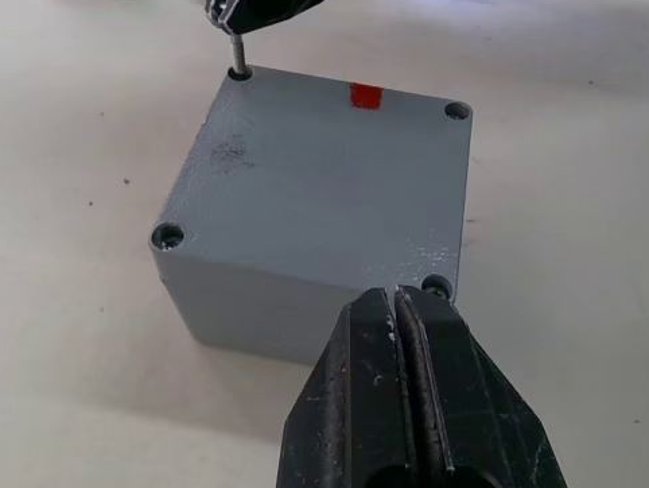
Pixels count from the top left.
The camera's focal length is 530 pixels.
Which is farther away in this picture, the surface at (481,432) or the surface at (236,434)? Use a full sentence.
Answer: Of the surface at (481,432) and the surface at (236,434), the more distant from the viewpoint is the surface at (236,434).
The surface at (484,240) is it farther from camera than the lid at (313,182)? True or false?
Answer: True.
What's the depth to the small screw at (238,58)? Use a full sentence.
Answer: From the lens, the small screw at (238,58) is about 6.3 inches away.
